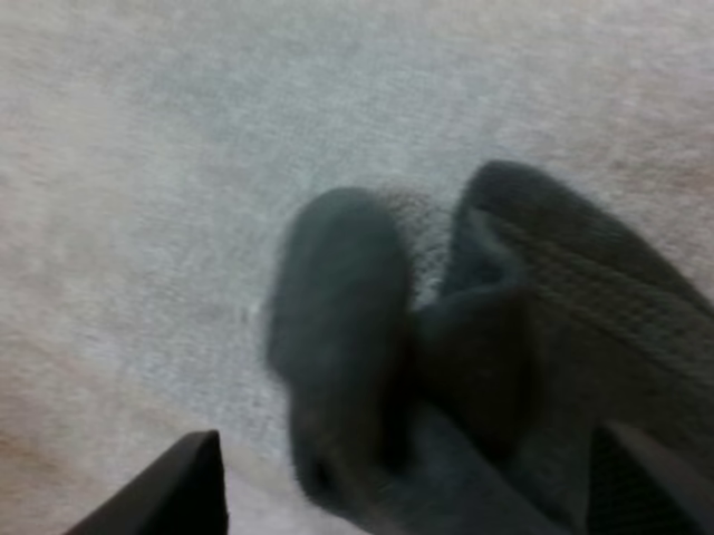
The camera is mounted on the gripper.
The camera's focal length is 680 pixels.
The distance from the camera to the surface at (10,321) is 0.38 m.
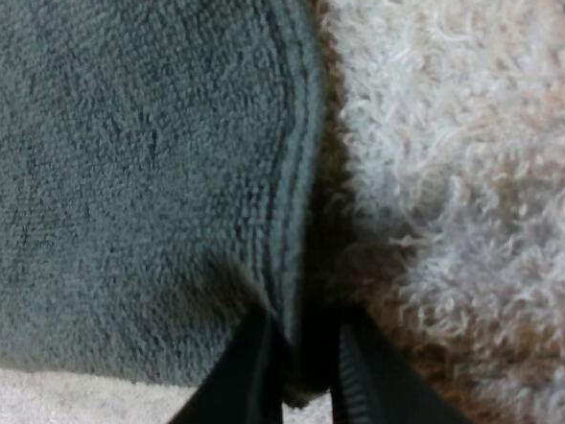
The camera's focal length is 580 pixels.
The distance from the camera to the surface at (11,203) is 0.18 m.
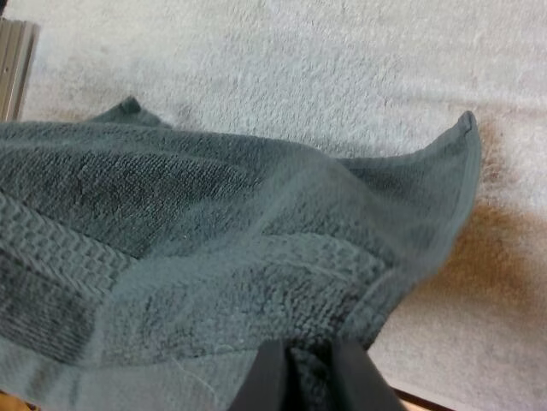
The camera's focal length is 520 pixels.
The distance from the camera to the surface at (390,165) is 0.38 m.
